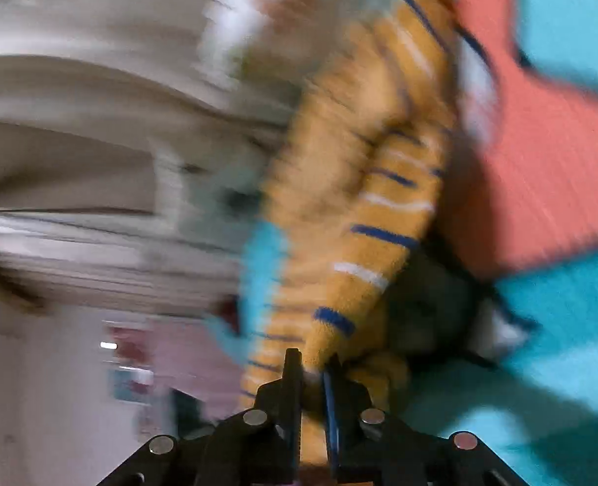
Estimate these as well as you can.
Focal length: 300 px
Operator: how about the point at (263, 443), is it farther than 0.027 metres from the camera
Yes or no?
Robot: Yes
Operator: When you look at this photo, can you tell me which of the two, the point at (194, 305) or the point at (543, 387), is positioned farther away from the camera that took it?
Robot: point at (194, 305)
Operator: Do you think the point at (495, 151) or the point at (135, 234) is closer to the camera?
Robot: point at (495, 151)
Operator: please estimate depth for the point at (523, 84)
(in m) Roughly is fine.
Robot: 0.11
Operator: Based on this photo, what's the distance between the point at (135, 234) and the point at (194, 305) (m)? Roughly is fine.
Robot: 1.00
